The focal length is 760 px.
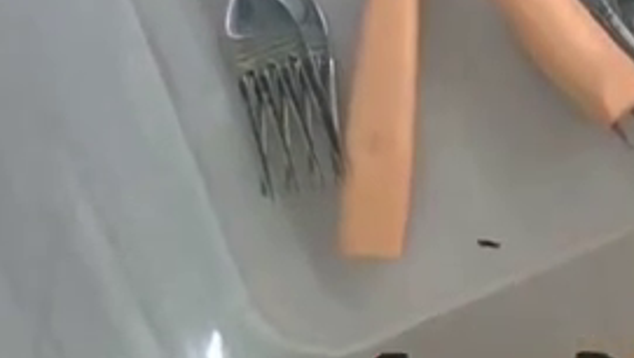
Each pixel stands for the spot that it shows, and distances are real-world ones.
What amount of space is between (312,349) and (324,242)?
0.102 ft

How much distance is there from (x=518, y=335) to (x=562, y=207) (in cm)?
4.0

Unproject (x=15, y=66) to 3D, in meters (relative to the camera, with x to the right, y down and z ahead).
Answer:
(-0.087, -0.032, 0.246)

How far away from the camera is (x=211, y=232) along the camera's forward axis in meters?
0.229

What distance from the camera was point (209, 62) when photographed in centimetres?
23.9

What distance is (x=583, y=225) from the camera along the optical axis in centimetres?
21.4

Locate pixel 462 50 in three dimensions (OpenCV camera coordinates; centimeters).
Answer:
(4.3, -3.8, 22.8)

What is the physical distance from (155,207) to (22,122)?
47mm

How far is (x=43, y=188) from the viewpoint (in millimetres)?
238

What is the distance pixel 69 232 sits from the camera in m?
0.235

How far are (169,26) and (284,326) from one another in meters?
0.095

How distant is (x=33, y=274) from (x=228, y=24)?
91 millimetres

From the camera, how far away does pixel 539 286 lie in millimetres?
213

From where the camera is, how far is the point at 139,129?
23.8cm

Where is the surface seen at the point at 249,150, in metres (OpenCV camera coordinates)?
(-0.019, -0.008, 0.232)

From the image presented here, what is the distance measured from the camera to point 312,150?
0.226 meters

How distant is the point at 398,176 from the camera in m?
0.213

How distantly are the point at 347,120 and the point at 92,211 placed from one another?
0.079m
